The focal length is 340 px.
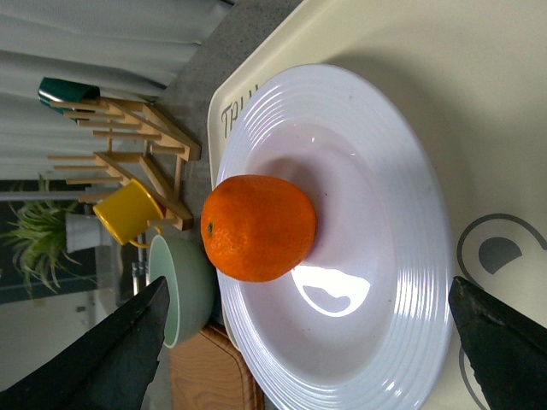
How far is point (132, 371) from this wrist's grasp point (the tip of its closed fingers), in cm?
4.9

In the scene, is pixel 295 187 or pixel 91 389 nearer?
pixel 91 389

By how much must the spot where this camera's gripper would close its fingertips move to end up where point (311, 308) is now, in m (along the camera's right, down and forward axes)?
(0.019, 0.048, 0.141)

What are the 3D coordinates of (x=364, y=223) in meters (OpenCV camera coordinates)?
(0.053, 0.008, 0.198)

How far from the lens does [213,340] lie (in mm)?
396

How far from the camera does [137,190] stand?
1.581 ft

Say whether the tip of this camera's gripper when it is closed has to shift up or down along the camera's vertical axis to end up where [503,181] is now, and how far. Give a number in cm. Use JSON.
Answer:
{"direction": "up", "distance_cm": 3.3}

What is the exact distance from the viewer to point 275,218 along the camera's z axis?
0.203 metres

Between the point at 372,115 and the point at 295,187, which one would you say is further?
the point at 295,187

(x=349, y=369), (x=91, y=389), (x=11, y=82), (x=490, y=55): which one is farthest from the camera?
(x=11, y=82)

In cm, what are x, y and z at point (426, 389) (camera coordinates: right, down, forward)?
(6.4, 7.6, 14.2)

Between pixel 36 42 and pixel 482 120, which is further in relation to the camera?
pixel 36 42

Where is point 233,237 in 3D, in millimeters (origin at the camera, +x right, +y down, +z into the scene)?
(-24, 17, 201)

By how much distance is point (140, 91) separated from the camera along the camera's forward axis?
0.567 meters

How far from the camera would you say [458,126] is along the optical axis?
150 millimetres

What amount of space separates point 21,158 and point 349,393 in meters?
1.253

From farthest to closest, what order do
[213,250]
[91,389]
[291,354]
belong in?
[291,354] > [213,250] > [91,389]

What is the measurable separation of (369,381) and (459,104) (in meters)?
0.140

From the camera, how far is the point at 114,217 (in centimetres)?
46.1

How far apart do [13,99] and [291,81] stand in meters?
0.661

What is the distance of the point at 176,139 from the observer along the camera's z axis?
17.63 inches

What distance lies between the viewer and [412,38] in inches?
6.60

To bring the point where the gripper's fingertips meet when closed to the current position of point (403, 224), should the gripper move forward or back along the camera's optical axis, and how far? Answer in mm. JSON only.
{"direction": "forward", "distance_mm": 49}

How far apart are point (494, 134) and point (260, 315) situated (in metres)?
0.202

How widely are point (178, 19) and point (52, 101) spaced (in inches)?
11.60

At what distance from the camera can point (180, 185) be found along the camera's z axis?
51.3 centimetres

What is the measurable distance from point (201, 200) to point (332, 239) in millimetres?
266
